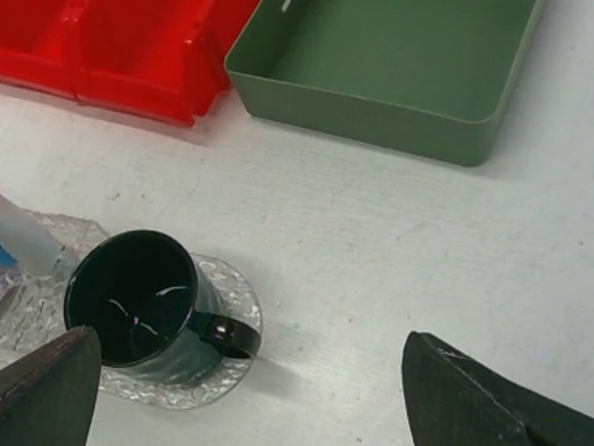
Operator: Going 5 inches along the direction the fingers point: short of the dark cup seen at [141, 290] still? True or false?
Robot: true
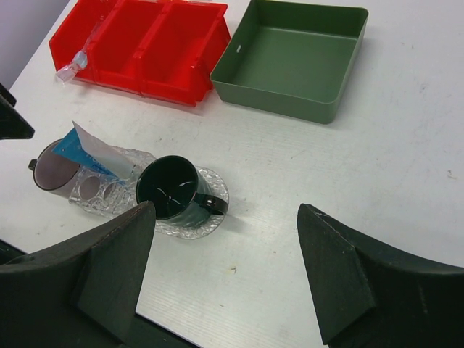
Operator: Going 30 inches along the direction the fingers point: short of the tray seen at [286, 63] still? True or false?
Robot: false
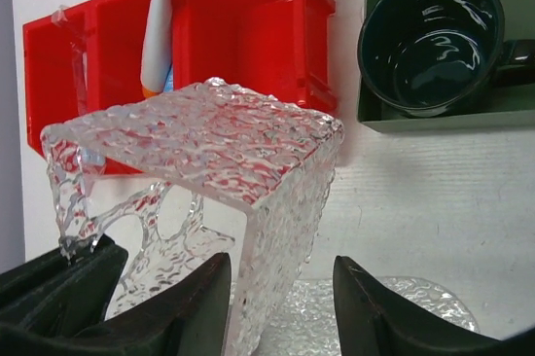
Operator: Going 5 inches along the direction the fingers point: short of the dark cup seen at [433, 49] still? True or false?
Robot: true
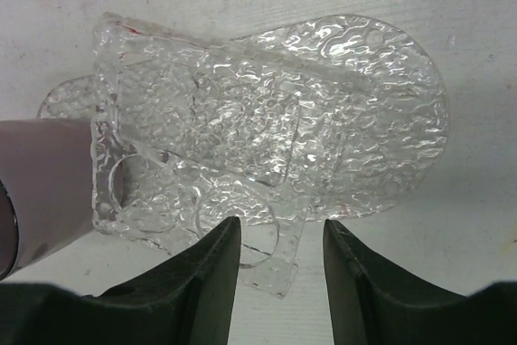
Operator: Going 5.2 inches along the direction the fingers point: short of the mauve cup seen at [45, 153] still? True or false?
Robot: false
